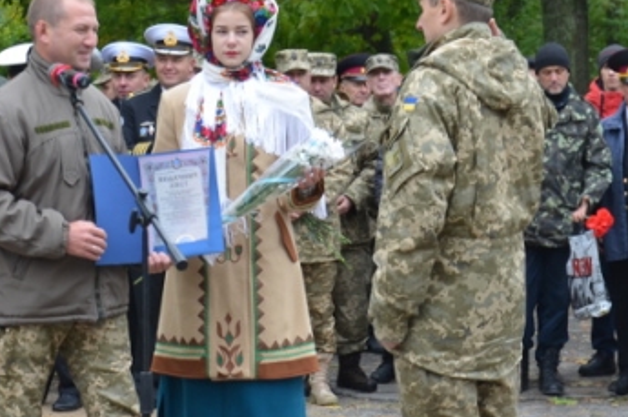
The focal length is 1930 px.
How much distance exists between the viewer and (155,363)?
26.0 feet

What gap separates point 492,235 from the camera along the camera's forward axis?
248 inches

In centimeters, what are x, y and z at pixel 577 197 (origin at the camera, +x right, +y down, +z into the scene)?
(173, -7, 1272)

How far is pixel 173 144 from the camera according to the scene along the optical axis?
25.6 feet

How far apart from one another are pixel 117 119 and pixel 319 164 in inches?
33.2

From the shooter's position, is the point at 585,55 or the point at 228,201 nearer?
the point at 228,201

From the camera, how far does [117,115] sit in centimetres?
774

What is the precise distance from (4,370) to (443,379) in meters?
1.82

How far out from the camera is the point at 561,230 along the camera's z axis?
12812 millimetres

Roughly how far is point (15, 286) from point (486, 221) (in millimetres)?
1885

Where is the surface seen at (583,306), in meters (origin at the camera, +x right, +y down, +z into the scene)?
(1.80, 0.66, 12.95)

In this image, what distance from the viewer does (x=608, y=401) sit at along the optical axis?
503 inches

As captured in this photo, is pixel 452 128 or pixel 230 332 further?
pixel 230 332

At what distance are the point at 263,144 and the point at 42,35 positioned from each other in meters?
1.08

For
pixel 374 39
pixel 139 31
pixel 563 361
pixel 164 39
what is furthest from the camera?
pixel 139 31

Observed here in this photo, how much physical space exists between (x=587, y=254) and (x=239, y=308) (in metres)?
5.72

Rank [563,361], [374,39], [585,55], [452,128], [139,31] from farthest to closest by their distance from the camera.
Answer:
[139,31], [374,39], [585,55], [563,361], [452,128]

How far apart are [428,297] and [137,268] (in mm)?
1700

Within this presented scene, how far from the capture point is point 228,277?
775 cm

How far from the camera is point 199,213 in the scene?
22.6 feet

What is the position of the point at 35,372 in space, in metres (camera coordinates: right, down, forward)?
(-1.04, 0.61, 7.15)

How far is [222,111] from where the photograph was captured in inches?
307
